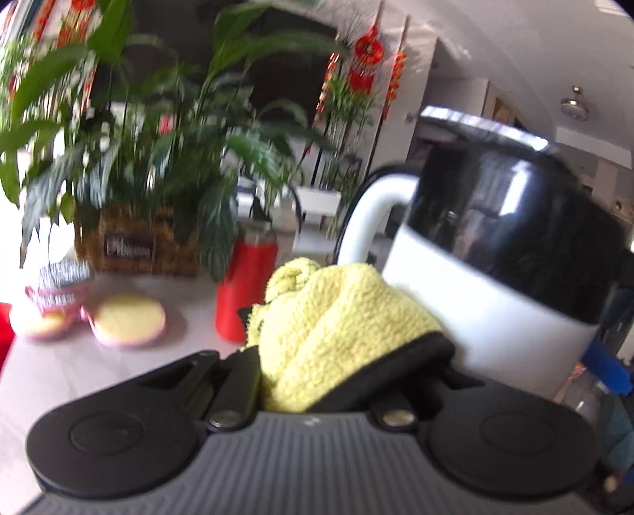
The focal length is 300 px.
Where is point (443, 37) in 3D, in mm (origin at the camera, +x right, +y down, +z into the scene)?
(1349, -2377, 2155)

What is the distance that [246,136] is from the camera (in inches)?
14.49

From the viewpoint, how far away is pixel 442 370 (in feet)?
0.265

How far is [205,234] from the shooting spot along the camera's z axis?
0.307 meters

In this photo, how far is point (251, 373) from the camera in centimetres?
8.0

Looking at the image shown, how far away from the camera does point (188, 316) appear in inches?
15.79

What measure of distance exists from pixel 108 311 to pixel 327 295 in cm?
36.9

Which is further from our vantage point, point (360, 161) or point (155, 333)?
point (360, 161)

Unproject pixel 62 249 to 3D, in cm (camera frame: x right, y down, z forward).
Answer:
(-51.1, -3.1, 43.1)

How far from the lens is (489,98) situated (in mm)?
2783

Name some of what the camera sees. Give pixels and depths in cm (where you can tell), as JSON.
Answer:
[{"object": "fluffy yellow cloth", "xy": [337, 301], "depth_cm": 8.8}, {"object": "container", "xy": [487, 285]}, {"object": "white handle", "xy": [369, 214], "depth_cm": 18.7}, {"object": "red bottle", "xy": [246, 293], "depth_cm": 34.5}, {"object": "pale tabletop", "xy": [79, 376], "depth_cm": 22.9}, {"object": "woven basket", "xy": [135, 245], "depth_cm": 42.5}]

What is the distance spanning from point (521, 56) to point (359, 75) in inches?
77.59

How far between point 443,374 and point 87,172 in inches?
17.55

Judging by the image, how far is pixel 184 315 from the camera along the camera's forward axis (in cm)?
39.8

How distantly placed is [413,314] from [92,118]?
484 mm

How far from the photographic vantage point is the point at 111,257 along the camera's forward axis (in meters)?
0.417

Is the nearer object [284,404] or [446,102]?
[284,404]

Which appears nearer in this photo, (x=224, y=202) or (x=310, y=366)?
(x=310, y=366)
